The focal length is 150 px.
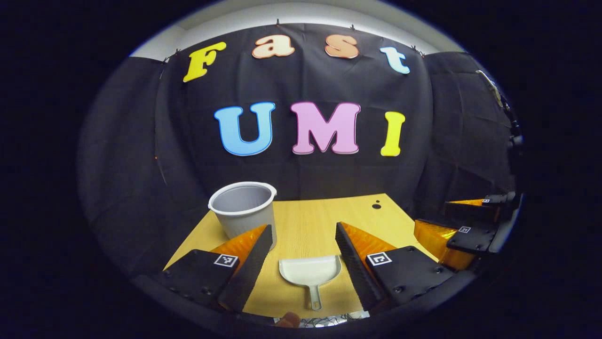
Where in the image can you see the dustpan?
(310, 271)

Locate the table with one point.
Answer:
(301, 216)

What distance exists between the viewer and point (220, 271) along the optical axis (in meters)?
0.06
